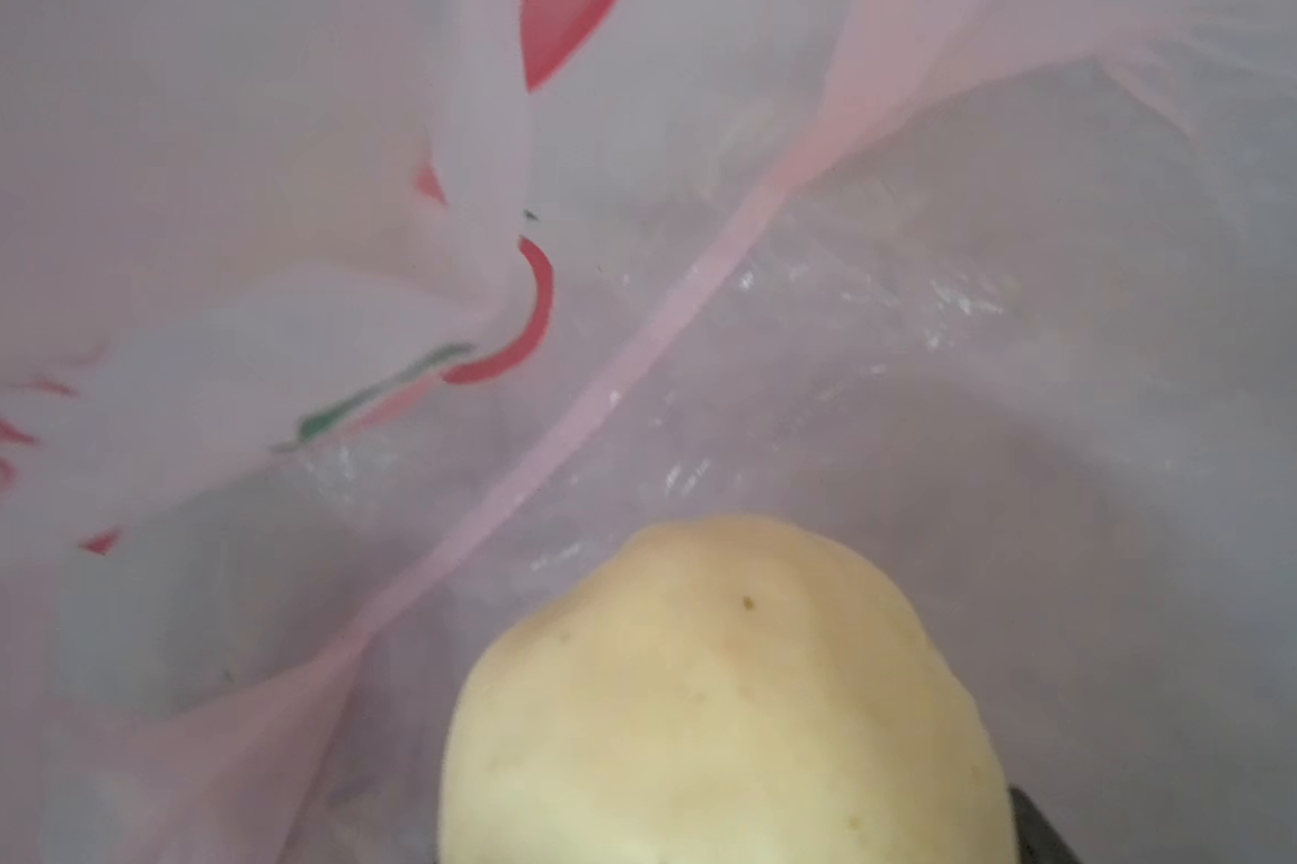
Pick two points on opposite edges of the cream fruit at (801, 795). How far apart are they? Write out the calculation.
Real span ~ 5.3 cm
Edge pixels: (440, 795), (1009, 795)
Span in pixels = 1009 - 440 = 569 px
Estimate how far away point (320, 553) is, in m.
0.218
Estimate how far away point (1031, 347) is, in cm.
19.0
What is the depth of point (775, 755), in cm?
6.1
